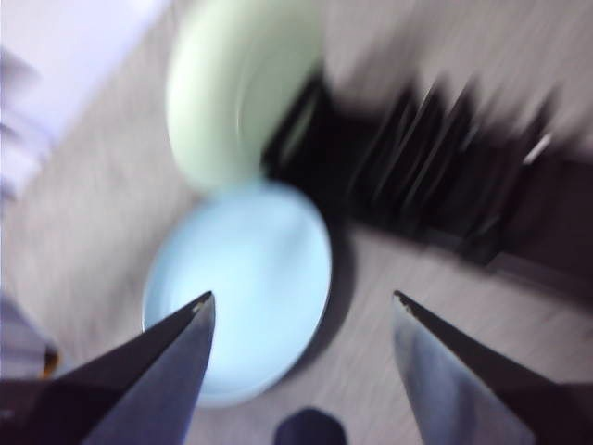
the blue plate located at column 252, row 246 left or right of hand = left
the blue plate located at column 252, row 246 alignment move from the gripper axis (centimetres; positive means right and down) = (-5, 10)
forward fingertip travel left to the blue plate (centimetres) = 26
